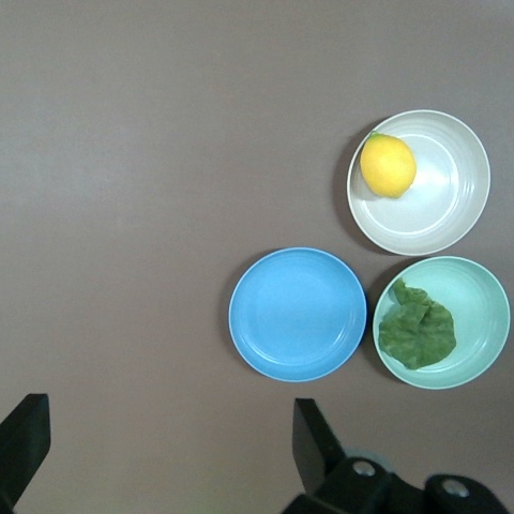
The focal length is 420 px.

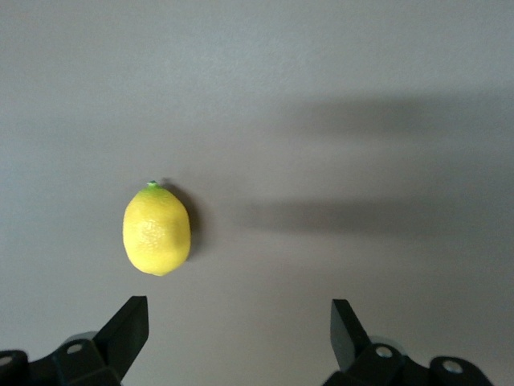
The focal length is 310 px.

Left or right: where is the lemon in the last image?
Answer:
left
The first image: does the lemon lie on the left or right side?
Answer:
right
